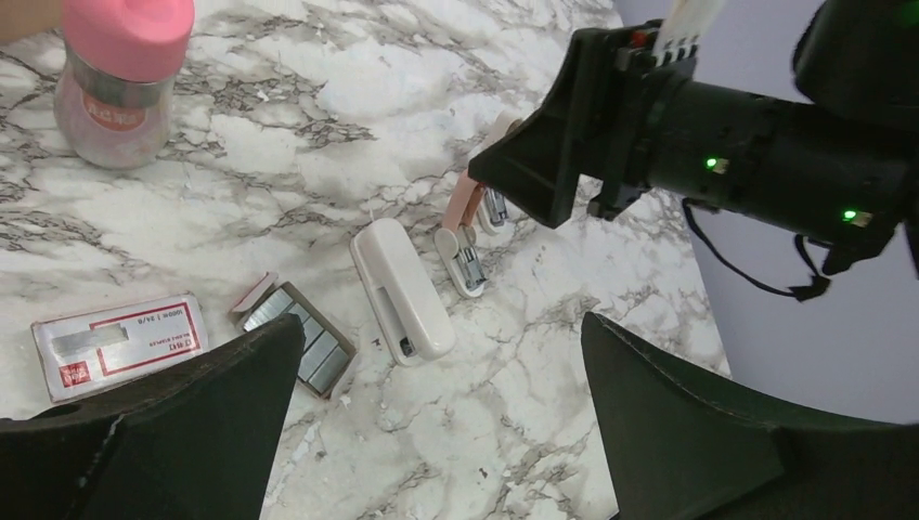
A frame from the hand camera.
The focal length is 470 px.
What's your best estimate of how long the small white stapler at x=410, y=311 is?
0.101 meters
